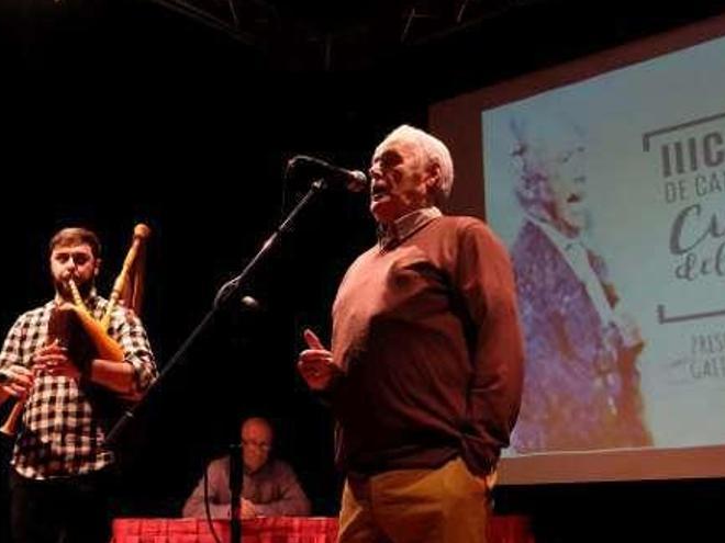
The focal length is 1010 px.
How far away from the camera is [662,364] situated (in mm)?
3760

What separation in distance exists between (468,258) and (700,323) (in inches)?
76.8

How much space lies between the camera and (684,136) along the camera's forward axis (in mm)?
3818

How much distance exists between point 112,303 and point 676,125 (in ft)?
7.29

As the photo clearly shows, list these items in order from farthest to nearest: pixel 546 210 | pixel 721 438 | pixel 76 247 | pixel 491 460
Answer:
pixel 546 210, pixel 721 438, pixel 76 247, pixel 491 460

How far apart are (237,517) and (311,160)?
2.96 ft

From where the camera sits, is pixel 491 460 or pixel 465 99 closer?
pixel 491 460

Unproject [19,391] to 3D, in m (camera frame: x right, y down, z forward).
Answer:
(-0.94, 0.33, 2.75)

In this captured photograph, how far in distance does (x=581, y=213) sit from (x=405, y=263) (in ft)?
7.32

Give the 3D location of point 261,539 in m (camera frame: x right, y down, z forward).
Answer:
(-0.30, 0.81, 3.04)

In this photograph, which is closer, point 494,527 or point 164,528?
point 164,528

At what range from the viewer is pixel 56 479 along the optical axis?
2.70 meters

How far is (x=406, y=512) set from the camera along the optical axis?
1.89 meters

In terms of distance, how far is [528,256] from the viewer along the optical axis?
14.1ft

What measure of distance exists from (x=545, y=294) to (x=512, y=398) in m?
2.32

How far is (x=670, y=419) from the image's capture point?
371cm

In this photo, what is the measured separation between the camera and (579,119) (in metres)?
4.19

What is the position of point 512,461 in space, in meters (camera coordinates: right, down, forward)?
(0.61, 0.78, 4.16)

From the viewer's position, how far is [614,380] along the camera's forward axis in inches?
153

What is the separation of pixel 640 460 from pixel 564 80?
5.23 ft

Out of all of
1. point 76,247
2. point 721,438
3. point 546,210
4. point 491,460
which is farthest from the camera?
point 546,210

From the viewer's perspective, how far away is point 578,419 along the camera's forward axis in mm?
3982
